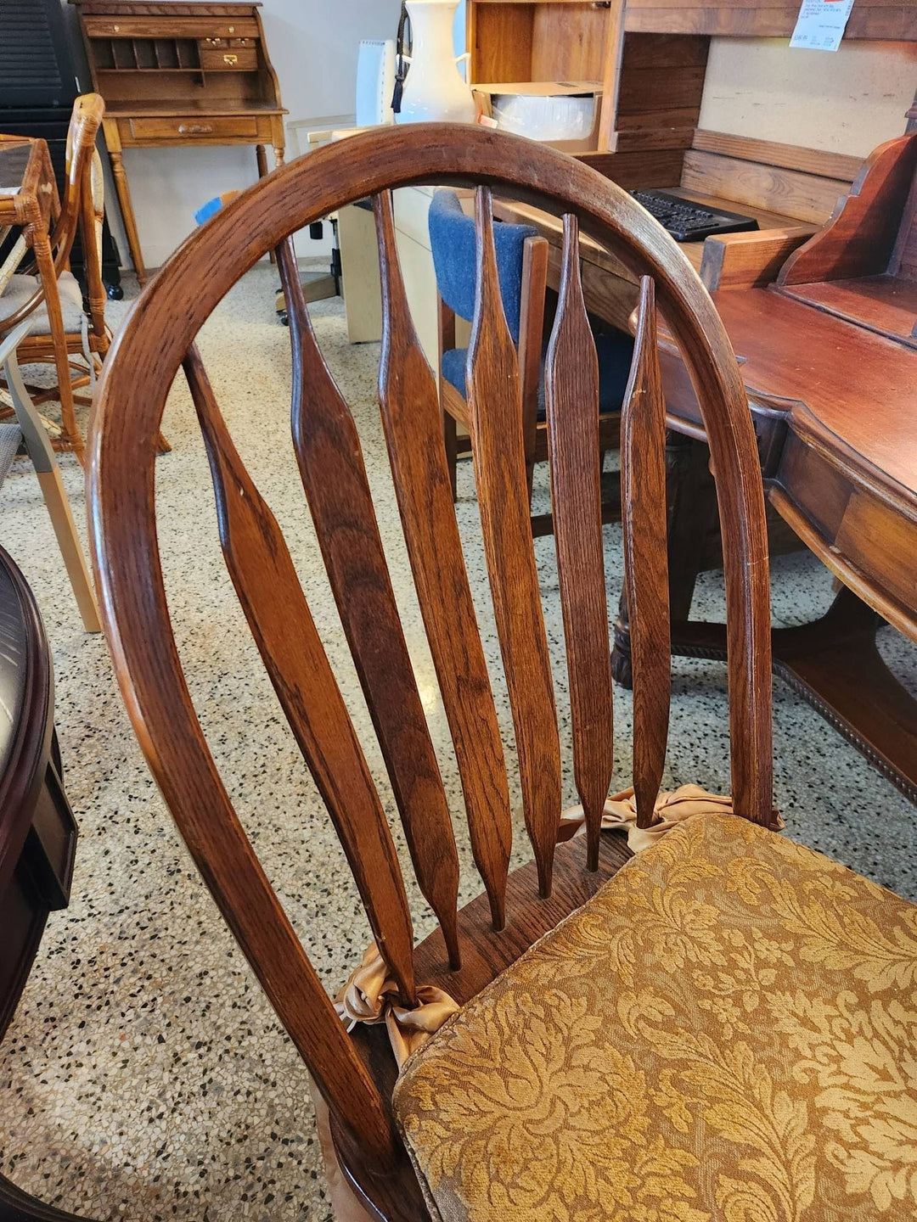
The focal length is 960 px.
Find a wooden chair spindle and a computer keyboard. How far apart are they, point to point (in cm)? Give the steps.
Wooden chair spindle: pixel (441, 571), depth: about 69.1 cm
Computer keyboard: pixel (691, 216), depth: about 177.3 cm
Gap across the image: about 82.4 cm
Depth gap = 177.3 - 69.1 = 108.2 cm
Total distance = sqrt(gap across the image^2 + depth gap^2) = sqrt(82.4^2 + 108.2^2) = 136.0 cm
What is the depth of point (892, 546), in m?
0.950
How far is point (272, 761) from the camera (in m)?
1.693
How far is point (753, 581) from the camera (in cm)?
80.8
